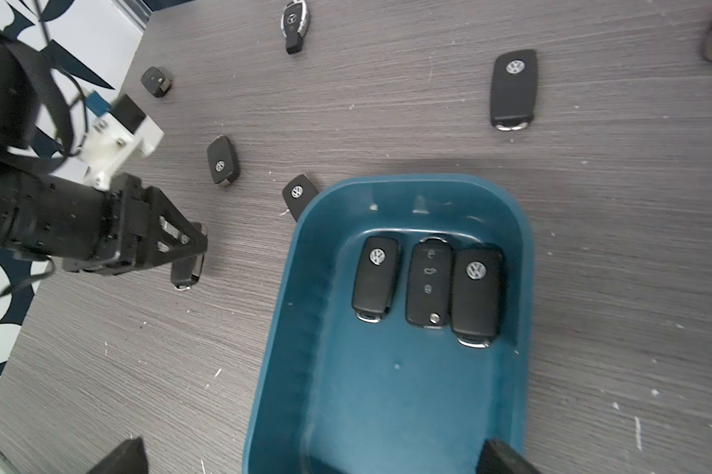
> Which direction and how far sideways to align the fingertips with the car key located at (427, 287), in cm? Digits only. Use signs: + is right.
7.9
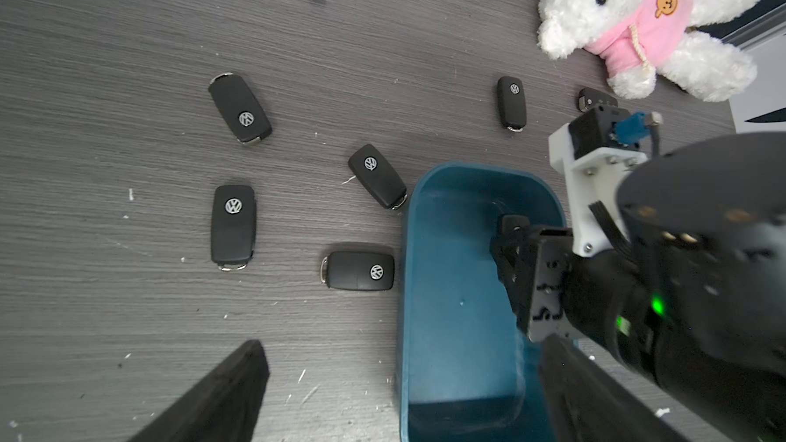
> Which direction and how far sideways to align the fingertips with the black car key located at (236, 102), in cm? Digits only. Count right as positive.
-15.5
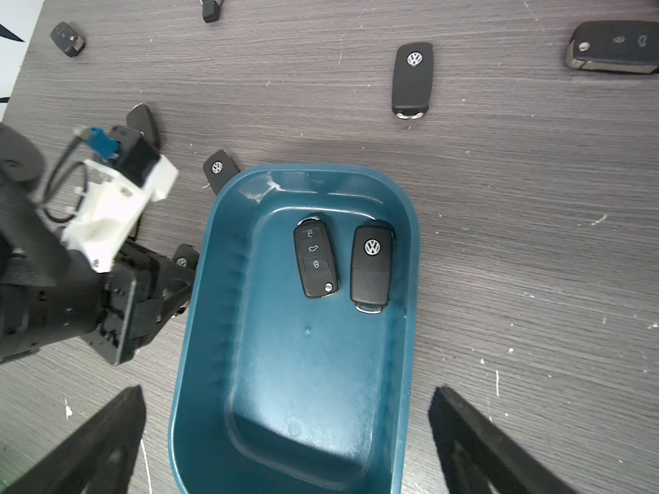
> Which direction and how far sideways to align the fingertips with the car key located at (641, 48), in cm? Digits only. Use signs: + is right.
25.7
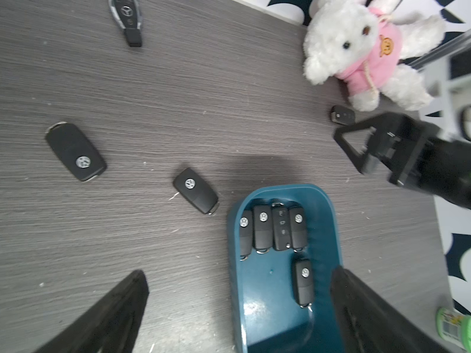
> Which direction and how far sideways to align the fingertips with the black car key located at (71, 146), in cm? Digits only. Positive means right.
-18.6
